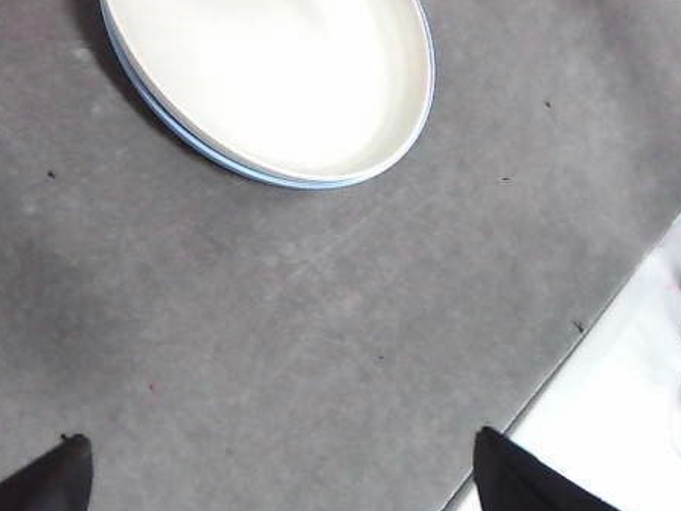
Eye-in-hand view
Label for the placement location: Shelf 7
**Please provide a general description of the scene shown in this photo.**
A round, shallow white dish with a blue outer edge rests on a grey surface and is partly cut off by the top of the photo. Small dark specks are scattered across the surface, and a bright white area lies beyond its edge at the lower right. Two dark gripper tips are visible at the bottom of the view.

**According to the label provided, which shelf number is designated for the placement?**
Shelf 7

**Along the tool's pointing axis, how far past the tip is the white plate near (267, 32)?**
About 32.0 centimetres.

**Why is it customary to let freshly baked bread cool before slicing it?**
Cooling allows the inside of the bread to set, so that it slices cleanly without becoming gummy.

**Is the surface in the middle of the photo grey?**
Yes, the surface in the middle of the photo is grey.

